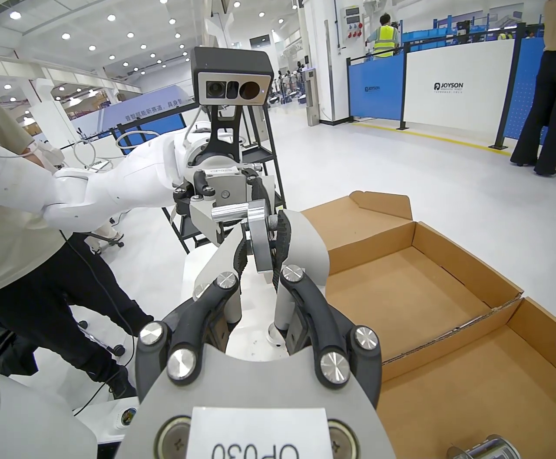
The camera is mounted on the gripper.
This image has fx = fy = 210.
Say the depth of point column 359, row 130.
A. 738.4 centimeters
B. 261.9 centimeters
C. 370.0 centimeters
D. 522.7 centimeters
C
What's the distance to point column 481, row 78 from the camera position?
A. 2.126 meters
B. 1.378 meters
A
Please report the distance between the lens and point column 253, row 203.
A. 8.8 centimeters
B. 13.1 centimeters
B
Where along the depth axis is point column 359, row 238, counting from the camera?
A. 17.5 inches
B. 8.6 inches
A
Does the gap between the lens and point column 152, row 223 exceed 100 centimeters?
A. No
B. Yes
B
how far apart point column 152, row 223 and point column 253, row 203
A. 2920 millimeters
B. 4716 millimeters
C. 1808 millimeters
A
